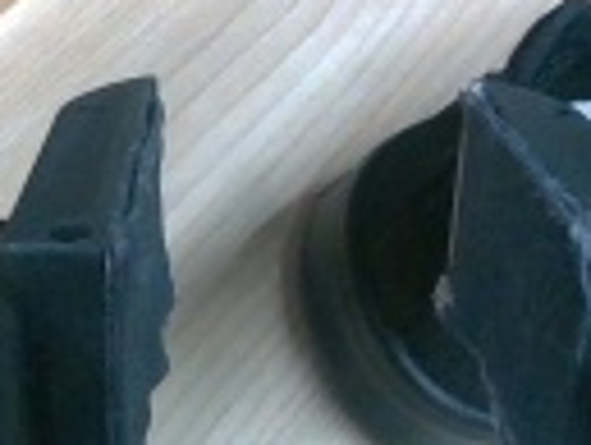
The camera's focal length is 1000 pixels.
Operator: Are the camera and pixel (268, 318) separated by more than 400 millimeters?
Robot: No
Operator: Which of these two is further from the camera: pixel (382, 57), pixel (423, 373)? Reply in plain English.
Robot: Pixel (382, 57) is more distant.
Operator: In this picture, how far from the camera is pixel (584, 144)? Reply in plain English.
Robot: Depth: 94 millimeters.
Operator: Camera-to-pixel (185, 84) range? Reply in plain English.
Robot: About 270 millimeters from the camera.
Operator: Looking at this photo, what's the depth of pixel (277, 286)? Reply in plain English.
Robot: About 255 millimeters from the camera.
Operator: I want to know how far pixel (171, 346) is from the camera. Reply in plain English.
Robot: 247 millimeters or so.
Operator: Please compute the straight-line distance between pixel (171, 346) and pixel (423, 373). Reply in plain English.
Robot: That's roughly 70 millimeters.
